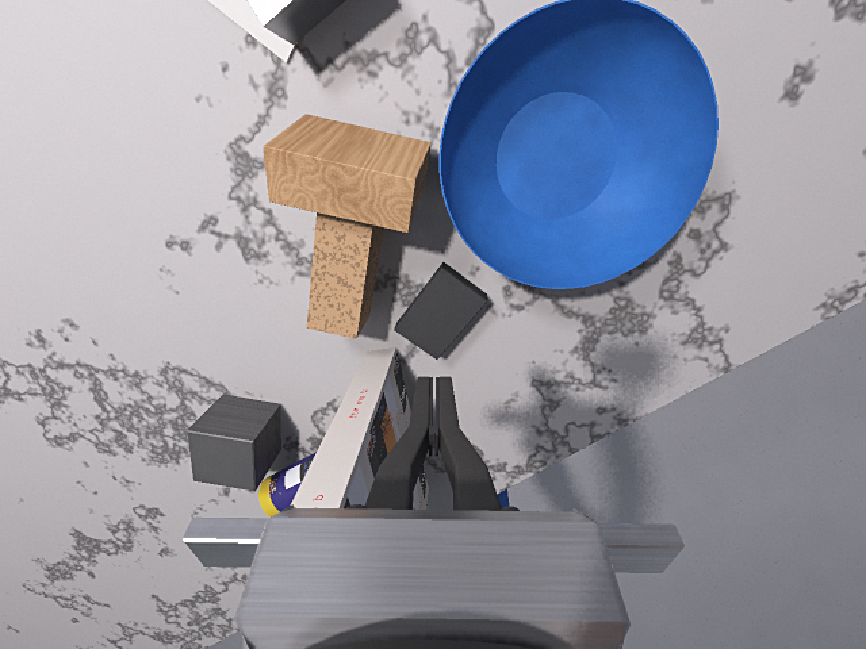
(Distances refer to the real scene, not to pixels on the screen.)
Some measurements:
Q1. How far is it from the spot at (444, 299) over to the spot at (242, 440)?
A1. 22.0 cm

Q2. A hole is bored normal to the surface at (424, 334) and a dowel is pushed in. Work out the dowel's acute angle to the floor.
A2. 90 deg

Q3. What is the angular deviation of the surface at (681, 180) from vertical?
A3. 28 deg

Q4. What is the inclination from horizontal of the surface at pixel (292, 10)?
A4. 89 deg

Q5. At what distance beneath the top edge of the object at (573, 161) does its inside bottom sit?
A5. 5.5 cm

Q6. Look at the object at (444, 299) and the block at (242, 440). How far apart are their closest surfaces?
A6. 15.6 cm

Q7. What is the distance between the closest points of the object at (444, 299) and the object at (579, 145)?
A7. 4.1 cm

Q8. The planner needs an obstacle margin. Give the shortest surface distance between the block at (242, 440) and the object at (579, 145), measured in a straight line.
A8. 25.6 cm

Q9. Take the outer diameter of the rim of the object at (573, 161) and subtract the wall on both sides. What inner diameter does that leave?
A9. 16.7 cm

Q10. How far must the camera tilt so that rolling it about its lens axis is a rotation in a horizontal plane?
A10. 24 deg

